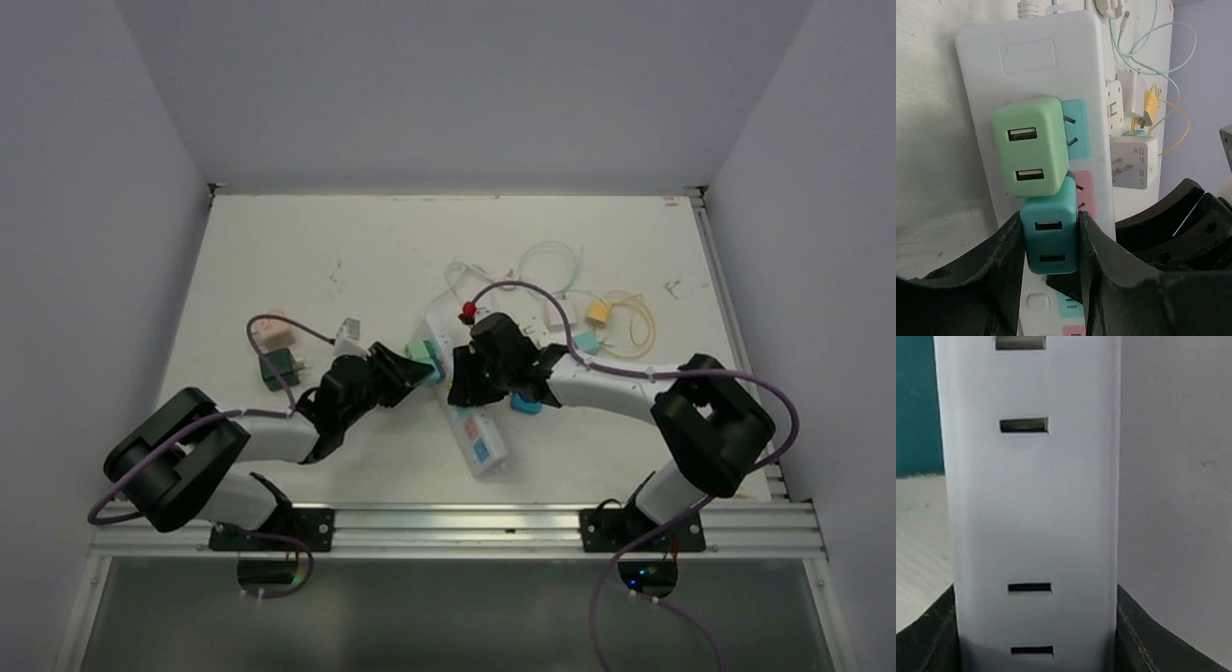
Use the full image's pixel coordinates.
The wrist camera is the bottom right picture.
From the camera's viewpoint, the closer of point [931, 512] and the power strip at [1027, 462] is the power strip at [1027, 462].
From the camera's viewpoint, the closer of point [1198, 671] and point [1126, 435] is point [1198, 671].
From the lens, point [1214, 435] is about one hundred fifty-one millimetres away.
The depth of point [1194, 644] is one hundred seventy millimetres.
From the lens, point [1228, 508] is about one hundred fifty-five millimetres away.
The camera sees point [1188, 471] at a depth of one hundred fifty-six millimetres.
